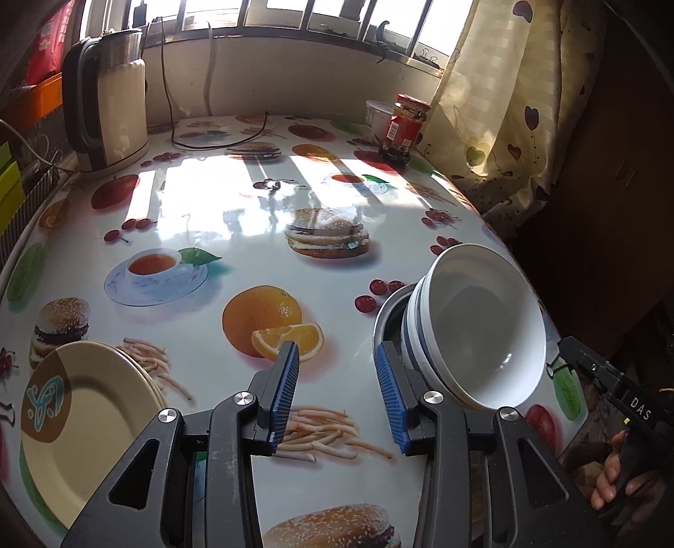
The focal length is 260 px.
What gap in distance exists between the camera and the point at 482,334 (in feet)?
0.54

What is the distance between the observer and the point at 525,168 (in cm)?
52.0

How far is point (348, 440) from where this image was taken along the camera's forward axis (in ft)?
0.51

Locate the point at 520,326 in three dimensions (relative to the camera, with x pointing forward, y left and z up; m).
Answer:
(0.155, -0.138, -0.033)

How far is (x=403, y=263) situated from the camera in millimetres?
275

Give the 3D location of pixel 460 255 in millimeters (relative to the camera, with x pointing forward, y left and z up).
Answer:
(159, -84, 18)

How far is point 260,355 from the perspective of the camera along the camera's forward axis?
179 millimetres

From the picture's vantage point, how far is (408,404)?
0.07 meters

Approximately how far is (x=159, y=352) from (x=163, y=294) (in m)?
0.05

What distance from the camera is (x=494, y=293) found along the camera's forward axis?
166mm

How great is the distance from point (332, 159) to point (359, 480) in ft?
1.40

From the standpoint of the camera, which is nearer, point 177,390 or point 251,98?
point 177,390

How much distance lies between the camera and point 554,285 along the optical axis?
0.73 metres

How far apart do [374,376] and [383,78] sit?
0.67 m

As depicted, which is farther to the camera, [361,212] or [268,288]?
[361,212]

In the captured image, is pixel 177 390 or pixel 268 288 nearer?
pixel 177 390

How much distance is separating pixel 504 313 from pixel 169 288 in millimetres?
272
